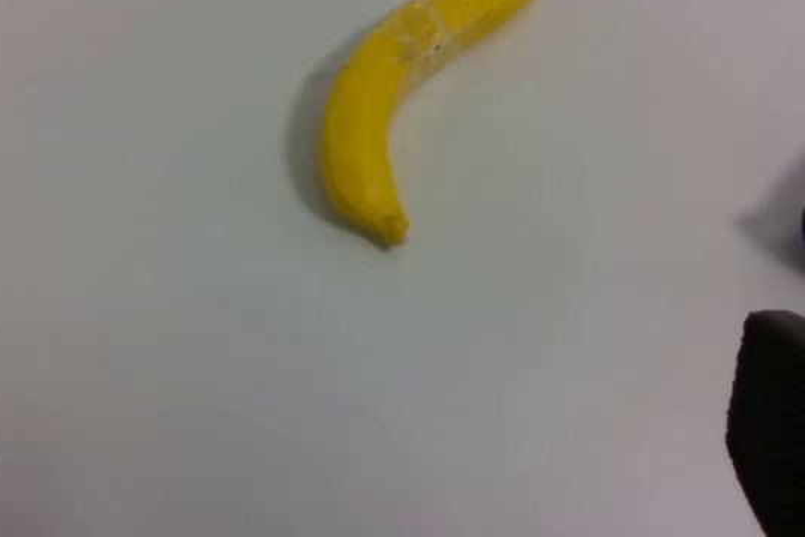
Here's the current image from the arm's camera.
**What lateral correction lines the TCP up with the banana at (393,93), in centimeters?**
Best guess: 3.0 cm right.

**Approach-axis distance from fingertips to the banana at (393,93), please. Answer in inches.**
12.1 in or so.

